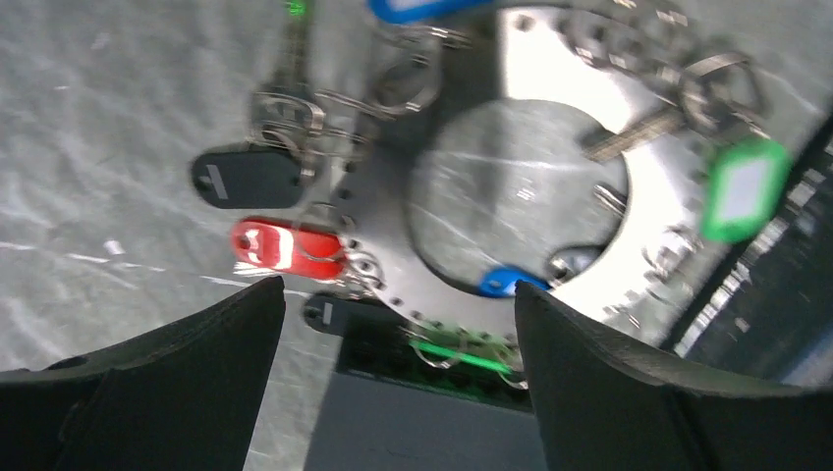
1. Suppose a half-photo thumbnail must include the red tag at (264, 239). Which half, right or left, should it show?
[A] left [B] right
A
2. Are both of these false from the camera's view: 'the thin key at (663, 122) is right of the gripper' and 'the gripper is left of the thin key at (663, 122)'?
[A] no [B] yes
A
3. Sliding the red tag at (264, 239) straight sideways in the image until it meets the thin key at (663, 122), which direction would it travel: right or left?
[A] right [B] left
A
